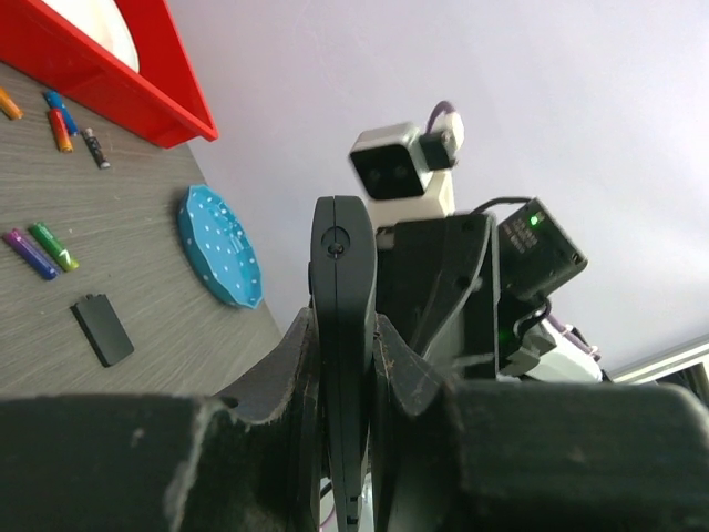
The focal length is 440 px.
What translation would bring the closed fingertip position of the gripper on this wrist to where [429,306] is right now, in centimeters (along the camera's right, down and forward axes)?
(3.9, 0.0, 6.1)

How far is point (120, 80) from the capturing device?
1.398 feet

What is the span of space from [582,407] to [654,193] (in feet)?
2.894

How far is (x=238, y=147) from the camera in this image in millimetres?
746

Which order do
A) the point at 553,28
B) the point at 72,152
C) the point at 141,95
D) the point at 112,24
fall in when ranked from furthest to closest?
the point at 553,28
the point at 112,24
the point at 141,95
the point at 72,152

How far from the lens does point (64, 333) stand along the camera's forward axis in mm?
318

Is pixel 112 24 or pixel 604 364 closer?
pixel 112 24

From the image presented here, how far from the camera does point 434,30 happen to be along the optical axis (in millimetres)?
708

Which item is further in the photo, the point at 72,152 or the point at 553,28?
the point at 553,28

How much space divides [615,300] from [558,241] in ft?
2.018

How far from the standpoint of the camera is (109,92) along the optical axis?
1.463 feet

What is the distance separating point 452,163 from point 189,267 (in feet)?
1.291

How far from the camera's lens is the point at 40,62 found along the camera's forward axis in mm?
379

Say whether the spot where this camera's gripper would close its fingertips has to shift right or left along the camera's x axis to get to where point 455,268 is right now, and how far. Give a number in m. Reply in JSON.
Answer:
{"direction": "right", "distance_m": 0.054}

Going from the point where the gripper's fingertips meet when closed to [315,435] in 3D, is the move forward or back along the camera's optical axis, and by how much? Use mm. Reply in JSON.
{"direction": "back", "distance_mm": 66}

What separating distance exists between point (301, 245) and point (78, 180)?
0.411m

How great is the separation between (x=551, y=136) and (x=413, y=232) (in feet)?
1.981

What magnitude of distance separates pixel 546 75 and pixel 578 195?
0.686ft

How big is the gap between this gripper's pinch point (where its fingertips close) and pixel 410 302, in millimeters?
104

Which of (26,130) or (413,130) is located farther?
(26,130)

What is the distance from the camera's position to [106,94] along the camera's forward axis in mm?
450

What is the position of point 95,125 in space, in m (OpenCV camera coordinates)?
(-0.285, -0.156, 0.472)

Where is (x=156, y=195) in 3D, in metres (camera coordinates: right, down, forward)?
(-0.249, -0.091, 0.543)

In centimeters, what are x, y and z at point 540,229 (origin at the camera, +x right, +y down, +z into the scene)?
(12.2, -2.5, 28.6)

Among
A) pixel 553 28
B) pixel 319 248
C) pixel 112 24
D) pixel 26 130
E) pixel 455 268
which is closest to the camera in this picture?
pixel 319 248

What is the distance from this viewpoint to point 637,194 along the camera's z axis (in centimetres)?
74.8

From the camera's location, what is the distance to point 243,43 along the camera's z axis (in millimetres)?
717
